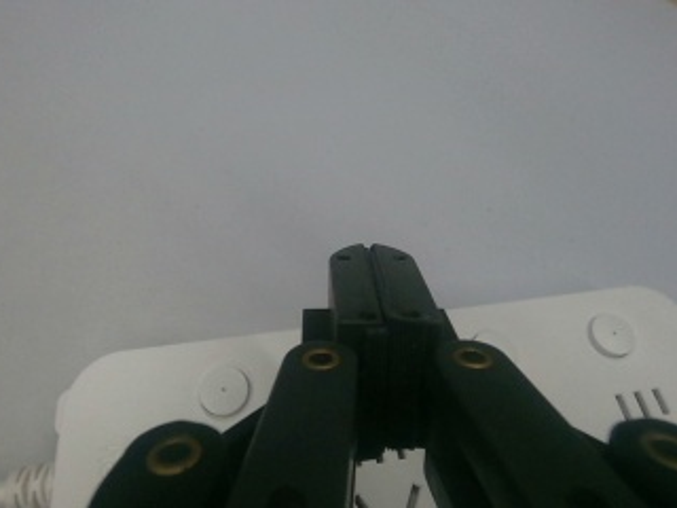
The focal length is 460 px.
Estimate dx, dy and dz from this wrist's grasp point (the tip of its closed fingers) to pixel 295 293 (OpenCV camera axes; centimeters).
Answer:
(-2.1, 0.7, 6.9)

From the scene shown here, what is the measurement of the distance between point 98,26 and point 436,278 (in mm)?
225

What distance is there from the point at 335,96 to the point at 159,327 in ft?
0.47

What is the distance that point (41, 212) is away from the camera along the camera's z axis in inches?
7.35

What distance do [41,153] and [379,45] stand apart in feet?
0.60

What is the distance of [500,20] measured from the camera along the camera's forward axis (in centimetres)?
28.0

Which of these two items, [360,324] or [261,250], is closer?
[360,324]

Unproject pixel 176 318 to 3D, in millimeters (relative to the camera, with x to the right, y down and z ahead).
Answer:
(-61, 24, 171)

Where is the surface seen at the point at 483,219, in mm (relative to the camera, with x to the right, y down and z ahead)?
(64, -16, 208)

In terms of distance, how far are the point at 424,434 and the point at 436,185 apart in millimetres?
153

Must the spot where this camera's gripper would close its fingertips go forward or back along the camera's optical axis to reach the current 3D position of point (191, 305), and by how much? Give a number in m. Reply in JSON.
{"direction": "forward", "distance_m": 0.062}

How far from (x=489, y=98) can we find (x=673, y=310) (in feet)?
0.45

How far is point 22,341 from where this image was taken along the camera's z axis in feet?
0.53

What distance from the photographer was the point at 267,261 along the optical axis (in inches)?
7.35

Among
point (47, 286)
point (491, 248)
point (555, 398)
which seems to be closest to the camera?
point (555, 398)

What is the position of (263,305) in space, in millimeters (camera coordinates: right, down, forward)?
(-29, 20, 177)

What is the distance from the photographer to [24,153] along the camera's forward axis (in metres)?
0.20

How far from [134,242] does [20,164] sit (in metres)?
0.07

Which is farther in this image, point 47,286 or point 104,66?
point 104,66

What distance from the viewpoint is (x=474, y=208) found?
0.692ft

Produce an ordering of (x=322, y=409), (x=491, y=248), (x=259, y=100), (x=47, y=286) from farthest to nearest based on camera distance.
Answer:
(x=259, y=100) → (x=491, y=248) → (x=47, y=286) → (x=322, y=409)

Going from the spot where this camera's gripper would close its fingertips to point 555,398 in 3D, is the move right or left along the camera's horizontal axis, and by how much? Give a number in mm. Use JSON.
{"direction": "right", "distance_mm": 62}

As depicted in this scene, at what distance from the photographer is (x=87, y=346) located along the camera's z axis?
6.42 inches

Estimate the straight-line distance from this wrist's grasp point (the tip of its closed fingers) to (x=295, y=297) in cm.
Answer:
7.1

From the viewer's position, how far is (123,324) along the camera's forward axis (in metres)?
0.17

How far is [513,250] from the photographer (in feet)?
0.66

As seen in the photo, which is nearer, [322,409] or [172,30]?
[322,409]
